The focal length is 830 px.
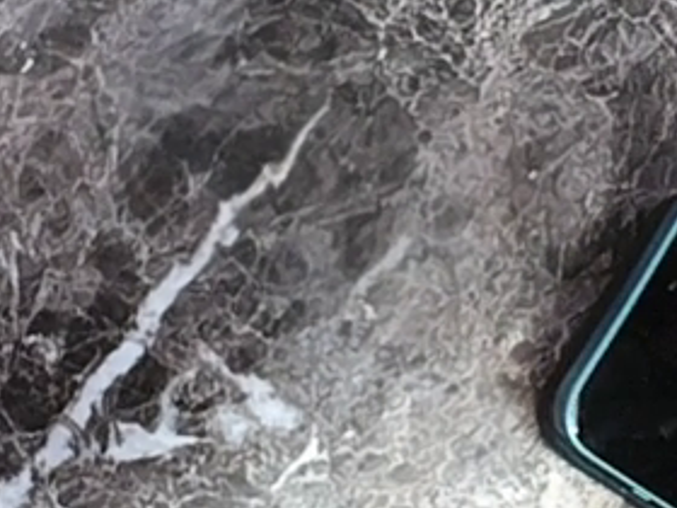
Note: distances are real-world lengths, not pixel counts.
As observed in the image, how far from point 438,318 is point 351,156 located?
4.2cm

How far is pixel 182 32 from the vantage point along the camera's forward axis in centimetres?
18.4

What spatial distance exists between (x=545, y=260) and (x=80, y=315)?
108 mm

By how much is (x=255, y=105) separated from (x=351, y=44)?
0.027m

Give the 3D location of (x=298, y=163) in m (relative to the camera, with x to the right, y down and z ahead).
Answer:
(-0.009, -0.020, 0.187)

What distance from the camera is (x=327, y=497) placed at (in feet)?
0.614

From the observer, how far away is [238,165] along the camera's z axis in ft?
0.609

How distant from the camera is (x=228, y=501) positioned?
18.4cm

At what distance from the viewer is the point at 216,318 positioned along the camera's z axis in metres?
0.185

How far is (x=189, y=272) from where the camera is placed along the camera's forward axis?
0.184m

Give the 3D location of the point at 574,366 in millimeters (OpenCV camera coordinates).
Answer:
(52, 26, 181)

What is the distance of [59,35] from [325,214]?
0.075 m

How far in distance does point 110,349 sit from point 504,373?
91 mm

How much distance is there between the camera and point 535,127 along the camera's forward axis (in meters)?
0.195

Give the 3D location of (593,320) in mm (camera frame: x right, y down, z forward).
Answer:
(62, 17, 196)

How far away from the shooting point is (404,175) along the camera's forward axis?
19.0 cm

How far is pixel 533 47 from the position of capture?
7.67 inches
